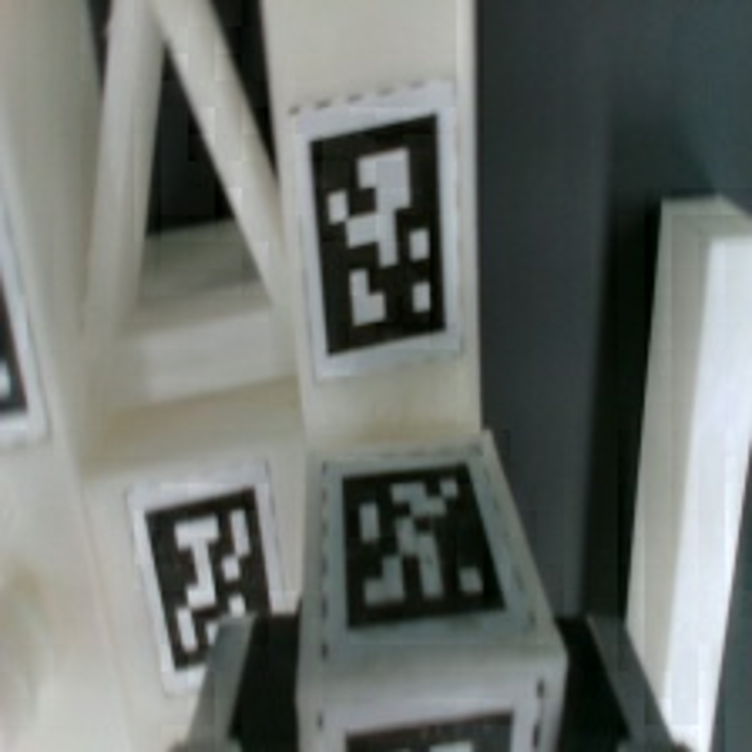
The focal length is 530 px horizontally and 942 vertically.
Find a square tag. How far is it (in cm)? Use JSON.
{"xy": [377, 172], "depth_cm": 11.4}
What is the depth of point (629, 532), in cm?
21.4
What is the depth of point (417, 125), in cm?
11.2
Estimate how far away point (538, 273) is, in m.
0.19
